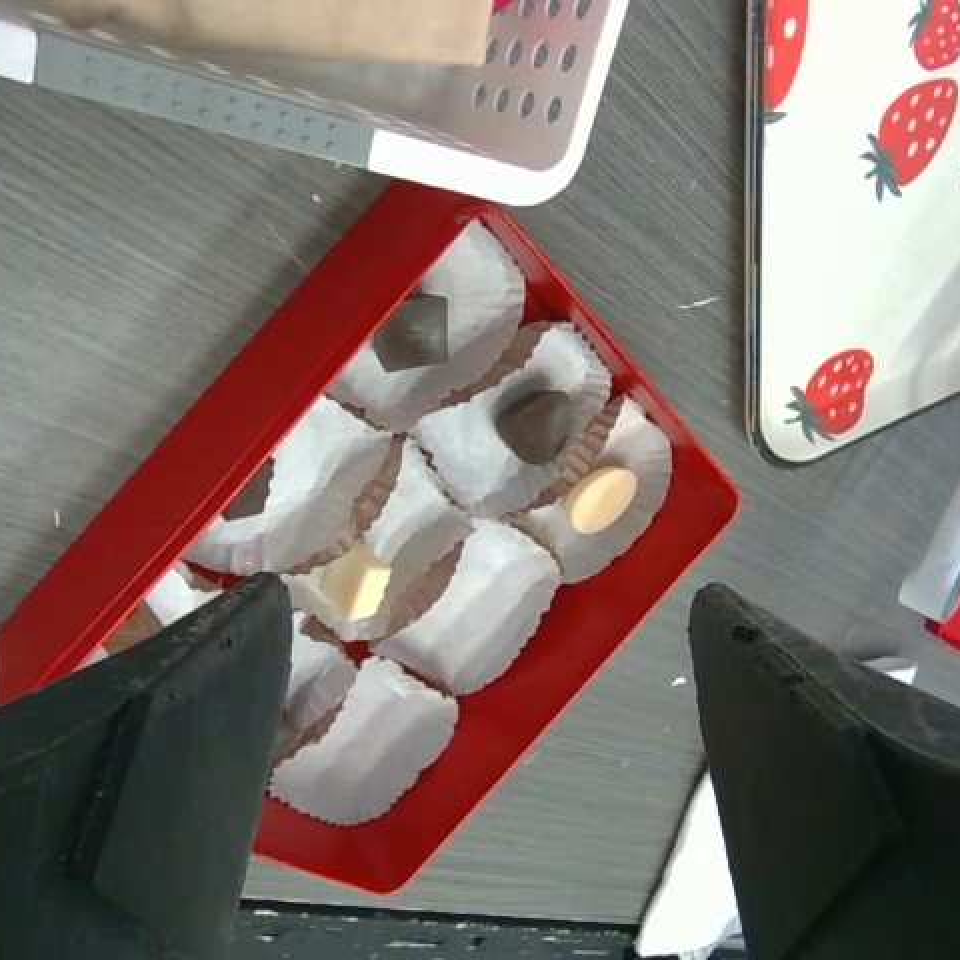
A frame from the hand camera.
Sweeping sideways from the photo's centre, which direction gets you to the box @ column 193, row 475 before you hit the edge, right or left?

left

If the goal is to get the box @ column 193, row 475 farther from the photo's vertical midline, should I tap its right or left side?

right

